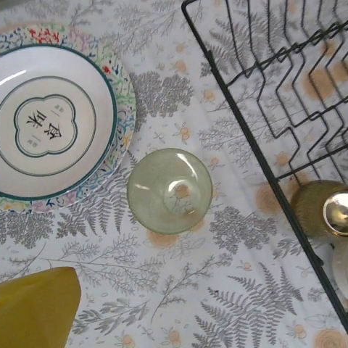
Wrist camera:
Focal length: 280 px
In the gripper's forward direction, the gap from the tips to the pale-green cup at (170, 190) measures 156 millimetres.
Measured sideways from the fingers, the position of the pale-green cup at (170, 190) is 41 millimetres to the left.
